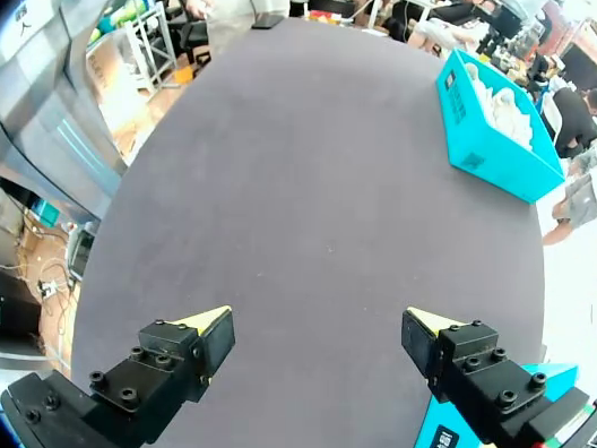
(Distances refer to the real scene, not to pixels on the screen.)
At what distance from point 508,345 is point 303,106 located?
64.9 cm

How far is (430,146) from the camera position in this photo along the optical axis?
43.5cm

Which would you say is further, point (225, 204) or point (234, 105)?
point (234, 105)

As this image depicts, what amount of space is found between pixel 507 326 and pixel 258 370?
1.501 ft

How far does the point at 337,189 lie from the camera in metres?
0.39

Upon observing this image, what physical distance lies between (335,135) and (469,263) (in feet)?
1.14

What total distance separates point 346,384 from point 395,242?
22.9 centimetres

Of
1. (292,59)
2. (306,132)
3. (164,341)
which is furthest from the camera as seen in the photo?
(292,59)

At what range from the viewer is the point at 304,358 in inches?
11.39

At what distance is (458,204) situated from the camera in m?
0.39

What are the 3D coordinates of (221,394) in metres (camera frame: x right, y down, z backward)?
(-0.116, 0.240, -0.263)

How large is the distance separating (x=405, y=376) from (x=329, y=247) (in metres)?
0.23

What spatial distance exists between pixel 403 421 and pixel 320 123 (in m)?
0.55

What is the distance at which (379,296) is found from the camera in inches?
12.70

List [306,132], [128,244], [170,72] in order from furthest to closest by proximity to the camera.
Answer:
1. [170,72]
2. [306,132]
3. [128,244]

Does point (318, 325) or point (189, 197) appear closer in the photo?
point (318, 325)

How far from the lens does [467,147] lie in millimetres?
364

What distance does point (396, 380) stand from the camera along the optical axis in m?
0.27

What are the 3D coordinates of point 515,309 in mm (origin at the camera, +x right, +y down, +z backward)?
(430, 175, -306)

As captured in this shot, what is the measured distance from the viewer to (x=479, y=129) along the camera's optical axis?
31.5 centimetres

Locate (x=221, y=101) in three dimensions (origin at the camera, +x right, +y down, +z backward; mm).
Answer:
(-177, -270, -460)

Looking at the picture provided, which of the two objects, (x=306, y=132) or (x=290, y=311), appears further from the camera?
(x=306, y=132)

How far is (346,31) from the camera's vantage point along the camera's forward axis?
2.093 ft
